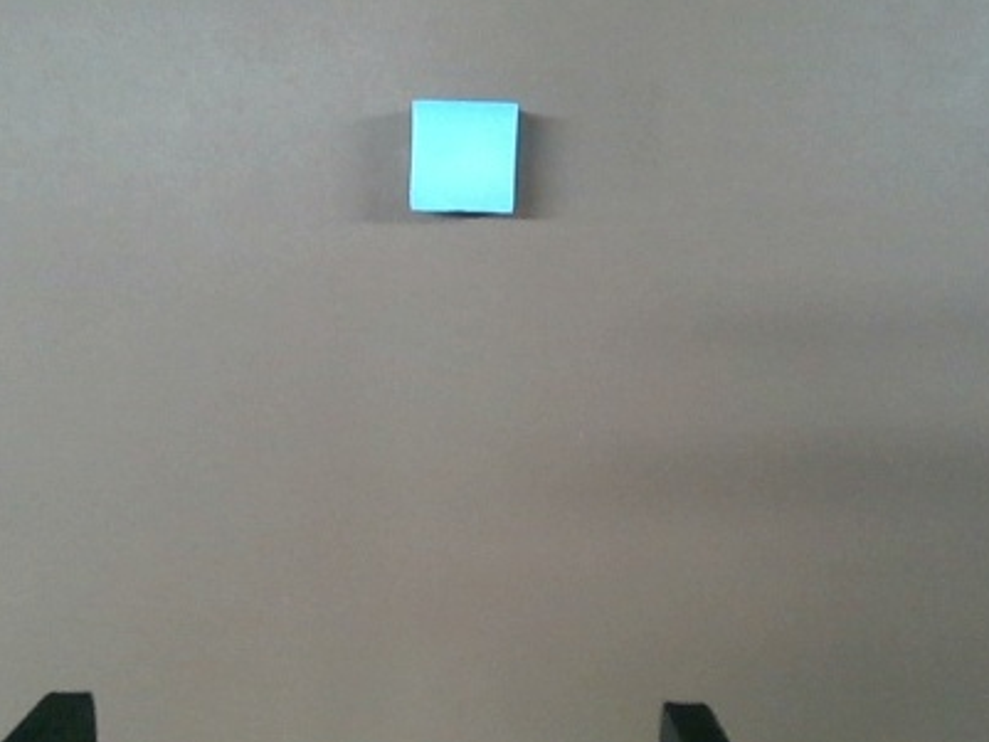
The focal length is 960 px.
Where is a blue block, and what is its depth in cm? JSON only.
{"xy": [462, 139], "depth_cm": 53.5}
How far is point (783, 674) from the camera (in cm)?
64.7
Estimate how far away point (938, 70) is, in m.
0.565
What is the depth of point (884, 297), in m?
0.593
